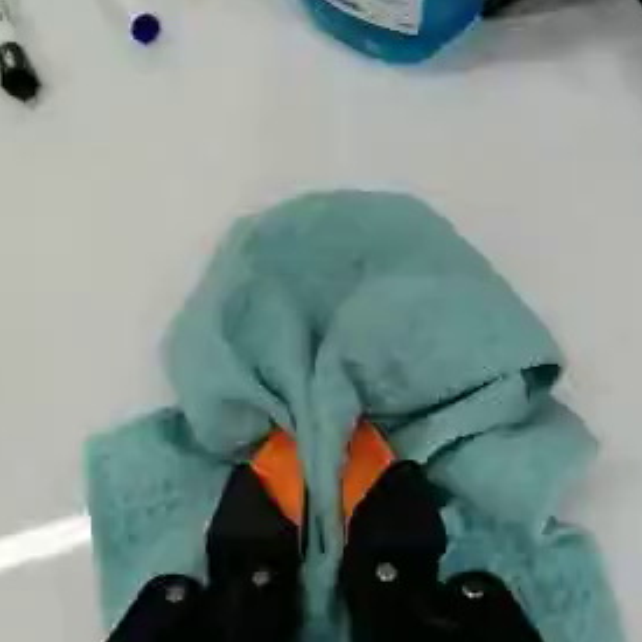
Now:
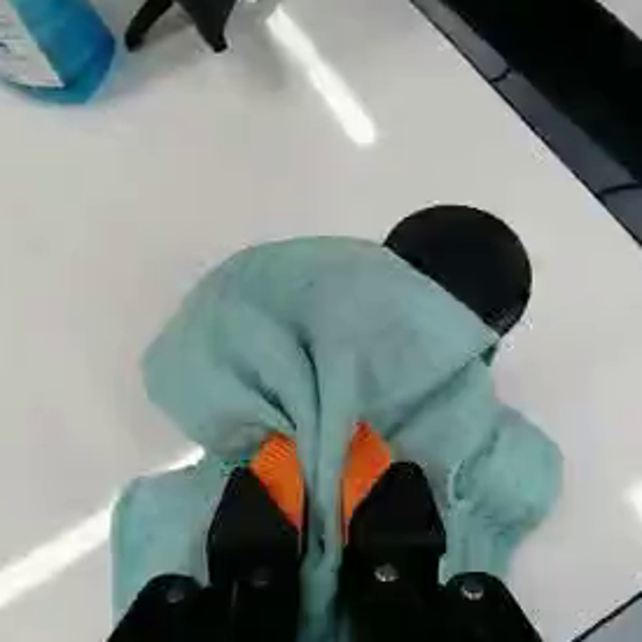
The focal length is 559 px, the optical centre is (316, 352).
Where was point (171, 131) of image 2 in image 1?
[535, 126]
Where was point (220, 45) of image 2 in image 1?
out of view
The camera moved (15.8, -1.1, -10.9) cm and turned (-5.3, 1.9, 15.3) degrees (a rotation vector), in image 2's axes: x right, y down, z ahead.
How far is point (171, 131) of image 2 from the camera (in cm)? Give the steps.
In image 1: (535, 126)
Lens distortion: small
Without the rotation = (535, 126) rotated by (5.3, -1.9, -15.3) degrees = (447, 16)
Disparity in x = 447 - 171 = 276 px
Pixels from centre = 447 - 316 = 131 px
Depth = (focal length * move right - pixels from centre * move ahead) / disparity = (559 * 15.8 - 131 * (-10.9)) / 276 = (8832.2 - (-1427.9)) / 276 = 10260.1 / 276 = 37.2 cm
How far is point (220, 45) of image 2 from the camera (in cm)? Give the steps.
In image 1: out of view, so can't triangulate
Depth ≈ 32.9 cm
